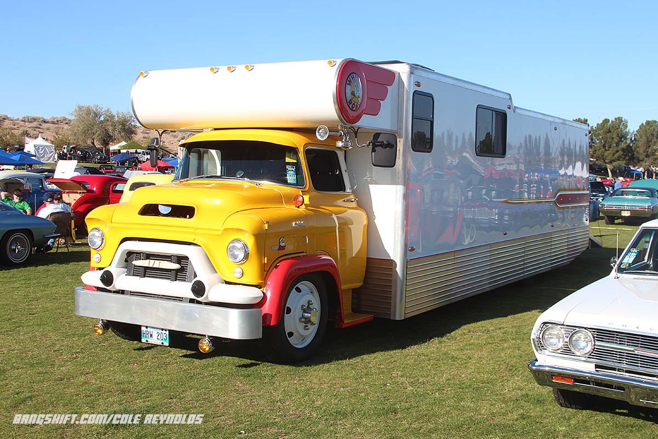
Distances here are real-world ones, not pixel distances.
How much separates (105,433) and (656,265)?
17.0ft

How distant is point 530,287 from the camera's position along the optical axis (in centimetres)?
1231

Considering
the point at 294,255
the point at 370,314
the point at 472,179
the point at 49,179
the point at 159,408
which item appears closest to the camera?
the point at 159,408

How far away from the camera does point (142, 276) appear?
21.9 ft

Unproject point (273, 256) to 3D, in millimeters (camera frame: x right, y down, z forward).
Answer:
(-530, 352, 6375)

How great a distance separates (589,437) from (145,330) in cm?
416

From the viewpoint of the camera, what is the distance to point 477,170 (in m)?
9.70

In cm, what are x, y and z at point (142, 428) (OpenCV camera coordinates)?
(-144, 160, 515)

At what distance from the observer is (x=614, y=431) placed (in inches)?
206

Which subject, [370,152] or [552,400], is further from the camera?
[370,152]

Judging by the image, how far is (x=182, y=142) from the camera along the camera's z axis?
7973 millimetres

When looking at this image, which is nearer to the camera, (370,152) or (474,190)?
(370,152)

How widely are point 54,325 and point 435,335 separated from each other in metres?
4.83

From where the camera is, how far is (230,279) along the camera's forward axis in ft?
20.6

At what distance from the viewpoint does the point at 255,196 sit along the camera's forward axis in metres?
6.67

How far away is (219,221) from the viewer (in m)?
6.29

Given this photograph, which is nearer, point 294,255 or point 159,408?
point 159,408

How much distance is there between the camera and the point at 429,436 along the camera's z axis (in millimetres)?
5105

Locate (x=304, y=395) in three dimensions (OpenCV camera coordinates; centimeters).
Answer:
(-22, 157, 595)

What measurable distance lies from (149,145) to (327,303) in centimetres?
349

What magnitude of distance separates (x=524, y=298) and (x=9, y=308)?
26.1 ft

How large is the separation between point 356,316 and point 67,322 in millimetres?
3783

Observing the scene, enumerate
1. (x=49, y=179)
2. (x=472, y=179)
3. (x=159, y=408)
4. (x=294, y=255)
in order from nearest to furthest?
(x=159, y=408), (x=294, y=255), (x=472, y=179), (x=49, y=179)
